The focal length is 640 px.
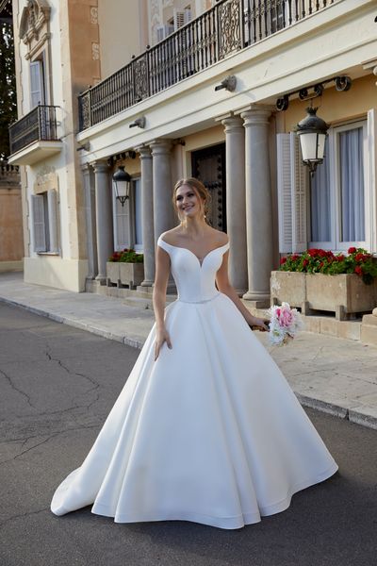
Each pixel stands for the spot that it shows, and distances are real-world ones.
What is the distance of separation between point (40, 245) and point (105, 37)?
276 inches

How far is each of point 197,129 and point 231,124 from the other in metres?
1.87

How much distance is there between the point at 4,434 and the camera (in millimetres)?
5188

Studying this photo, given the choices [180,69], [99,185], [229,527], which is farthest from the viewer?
[99,185]

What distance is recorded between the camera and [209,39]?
1139cm

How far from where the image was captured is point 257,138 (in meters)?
10.3

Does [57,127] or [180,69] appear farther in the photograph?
[57,127]

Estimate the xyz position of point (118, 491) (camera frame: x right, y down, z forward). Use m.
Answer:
(-0.38, 1.12, 3.47)

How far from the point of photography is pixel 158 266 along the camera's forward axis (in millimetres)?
3766

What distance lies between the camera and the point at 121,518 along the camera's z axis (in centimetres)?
335

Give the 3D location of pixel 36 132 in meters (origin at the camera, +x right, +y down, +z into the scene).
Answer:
(-4.48, -4.42, 18.94)

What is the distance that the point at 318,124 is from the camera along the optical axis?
855 cm

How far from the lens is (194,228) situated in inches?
149

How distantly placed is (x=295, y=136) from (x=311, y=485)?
7.21 meters

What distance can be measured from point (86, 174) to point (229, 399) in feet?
48.8

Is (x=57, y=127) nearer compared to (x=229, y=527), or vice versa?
(x=229, y=527)

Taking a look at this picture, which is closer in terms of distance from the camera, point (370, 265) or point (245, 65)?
point (370, 265)

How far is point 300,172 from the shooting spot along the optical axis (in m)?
10.1

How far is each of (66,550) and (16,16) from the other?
852 inches

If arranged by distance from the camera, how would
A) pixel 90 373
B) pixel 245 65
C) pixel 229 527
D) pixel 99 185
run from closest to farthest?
pixel 229 527 → pixel 90 373 → pixel 245 65 → pixel 99 185

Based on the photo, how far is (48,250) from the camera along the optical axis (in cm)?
2059

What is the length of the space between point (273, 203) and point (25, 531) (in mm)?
8260

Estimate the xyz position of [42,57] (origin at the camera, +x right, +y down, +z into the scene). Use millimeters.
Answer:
(-4425, -6859, 19562)
